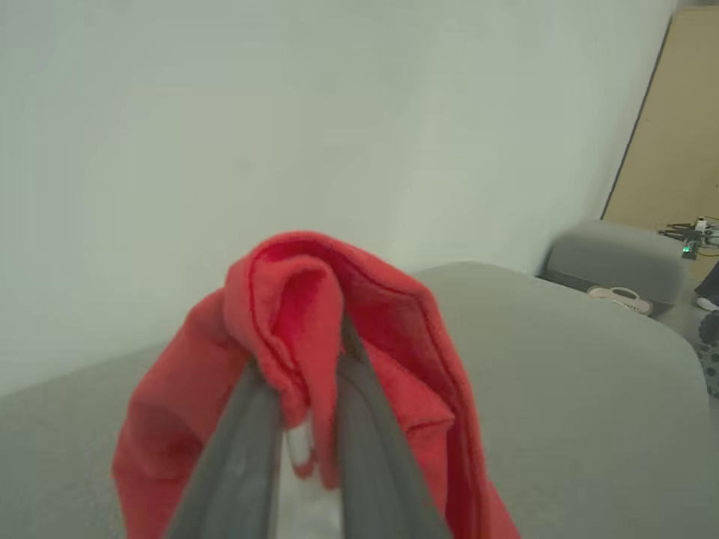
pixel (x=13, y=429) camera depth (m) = 0.218
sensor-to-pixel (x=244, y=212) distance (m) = 0.470
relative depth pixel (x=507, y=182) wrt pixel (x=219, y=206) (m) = 0.515
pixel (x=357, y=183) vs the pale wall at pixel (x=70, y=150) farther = pixel (x=357, y=183)
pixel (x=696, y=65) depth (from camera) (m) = 1.532
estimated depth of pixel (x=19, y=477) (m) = 0.187
